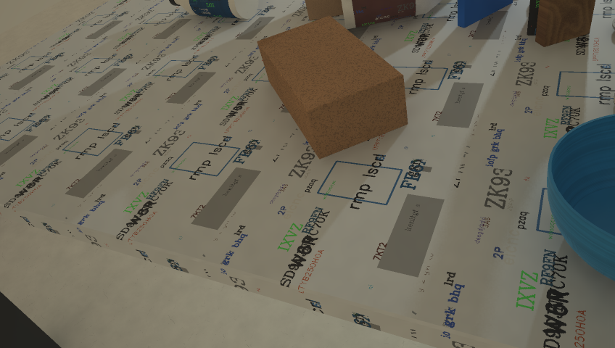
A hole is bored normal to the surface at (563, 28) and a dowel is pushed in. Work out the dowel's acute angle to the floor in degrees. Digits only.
0

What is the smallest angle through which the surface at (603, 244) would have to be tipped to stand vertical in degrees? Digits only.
3

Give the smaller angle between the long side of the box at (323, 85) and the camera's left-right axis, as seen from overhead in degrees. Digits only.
71

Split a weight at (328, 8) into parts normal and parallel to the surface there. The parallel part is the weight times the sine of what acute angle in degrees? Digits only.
90

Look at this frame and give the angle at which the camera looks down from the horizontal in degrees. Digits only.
39

